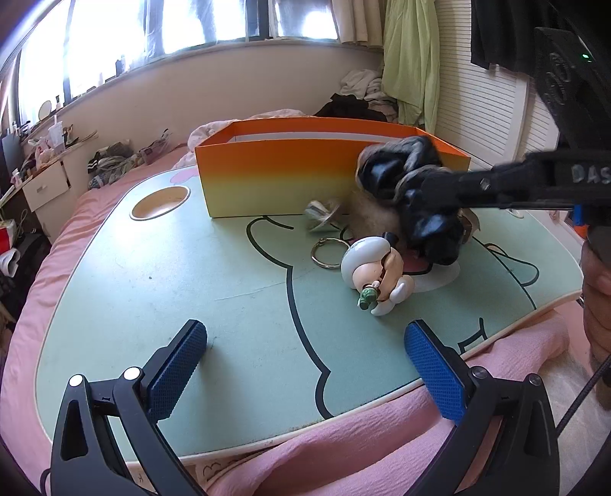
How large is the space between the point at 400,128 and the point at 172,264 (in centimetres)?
31.3

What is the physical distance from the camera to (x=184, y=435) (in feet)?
0.266

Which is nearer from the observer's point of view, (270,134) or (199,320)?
(199,320)

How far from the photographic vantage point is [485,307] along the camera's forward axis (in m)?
0.133

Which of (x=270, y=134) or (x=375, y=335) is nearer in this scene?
(x=375, y=335)

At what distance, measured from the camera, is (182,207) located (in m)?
0.239

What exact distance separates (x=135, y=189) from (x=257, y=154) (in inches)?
10.54

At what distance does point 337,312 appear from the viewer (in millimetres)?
138

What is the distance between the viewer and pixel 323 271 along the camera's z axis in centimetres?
16.4

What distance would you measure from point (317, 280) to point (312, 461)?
112mm

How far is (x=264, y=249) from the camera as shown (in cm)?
18.4

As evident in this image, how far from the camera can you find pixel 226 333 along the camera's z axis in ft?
0.422

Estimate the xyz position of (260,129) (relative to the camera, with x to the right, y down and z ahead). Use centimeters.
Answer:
(-5.7, -17.1, 26.9)

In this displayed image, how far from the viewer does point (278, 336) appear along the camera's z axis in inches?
5.02

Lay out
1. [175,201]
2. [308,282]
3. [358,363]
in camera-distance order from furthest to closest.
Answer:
1. [175,201]
2. [308,282]
3. [358,363]

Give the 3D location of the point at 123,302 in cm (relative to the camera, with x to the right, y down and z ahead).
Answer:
(-14.1, 3.3, 14.1)

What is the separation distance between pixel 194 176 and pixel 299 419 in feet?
1.080
